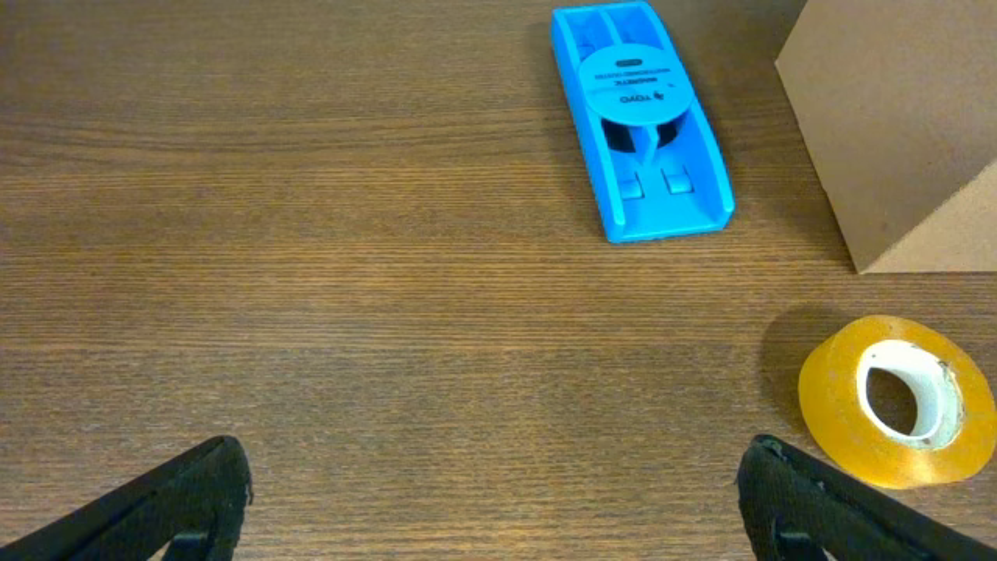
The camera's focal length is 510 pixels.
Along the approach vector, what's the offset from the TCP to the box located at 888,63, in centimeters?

Approximately 14 cm.

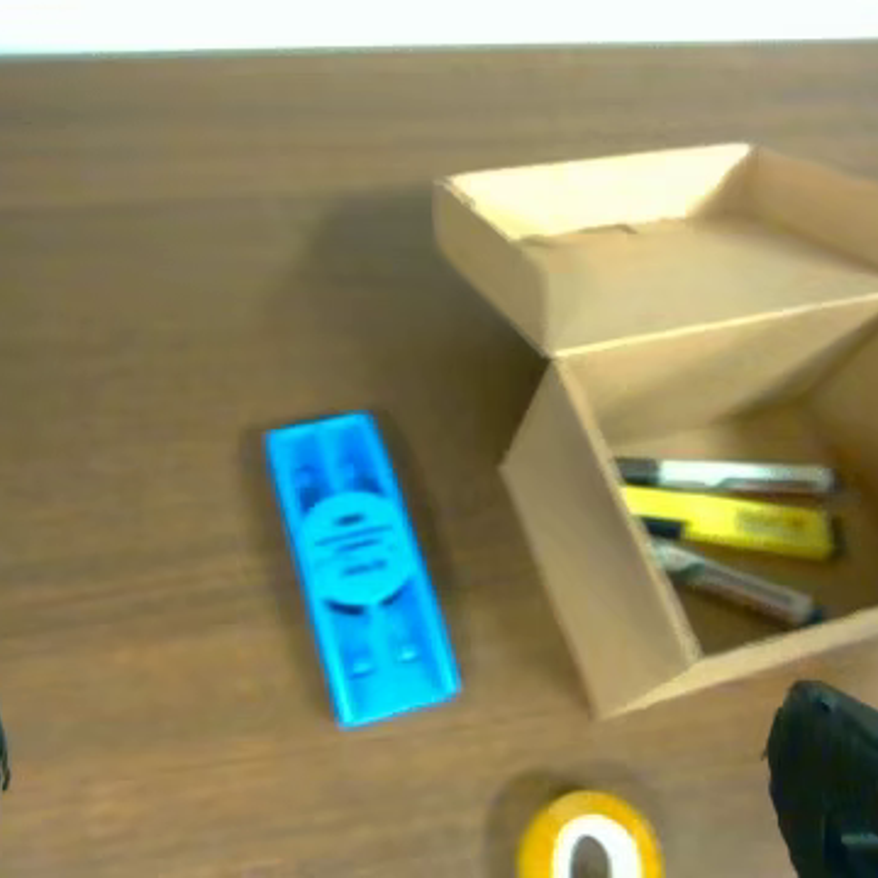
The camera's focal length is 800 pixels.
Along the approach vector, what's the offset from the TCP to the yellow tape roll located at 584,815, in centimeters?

Approximately 15 cm.

